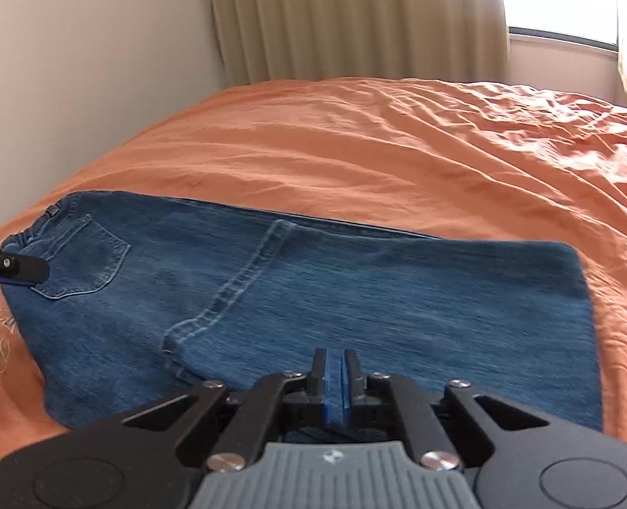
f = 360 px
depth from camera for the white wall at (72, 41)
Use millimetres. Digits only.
965
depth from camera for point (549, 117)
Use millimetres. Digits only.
581
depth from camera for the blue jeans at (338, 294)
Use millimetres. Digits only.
280
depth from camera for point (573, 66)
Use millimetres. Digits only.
1184
